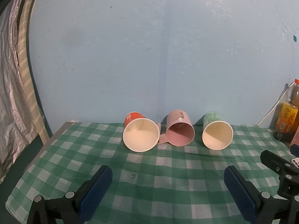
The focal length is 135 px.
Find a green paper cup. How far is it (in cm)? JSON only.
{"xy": [216, 133], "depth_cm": 39.7}
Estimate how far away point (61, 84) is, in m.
0.351
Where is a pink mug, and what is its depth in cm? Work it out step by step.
Location: (180, 129)
Opposite edges: (166, 125), (194, 130)
Size in the image = √((194 - 166)² + (130 - 125)²) = 28 px
Actual size ≈ 7.6 cm
Distance from the camera = focal length · actual size / size in the image = 135 · 7.6 / 28 = 36.6 cm
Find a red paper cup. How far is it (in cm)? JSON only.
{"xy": [140, 132], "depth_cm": 35.2}
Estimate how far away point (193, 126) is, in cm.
46.4
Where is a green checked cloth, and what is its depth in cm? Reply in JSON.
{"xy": [168, 198], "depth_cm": 22.1}
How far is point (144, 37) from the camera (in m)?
0.320
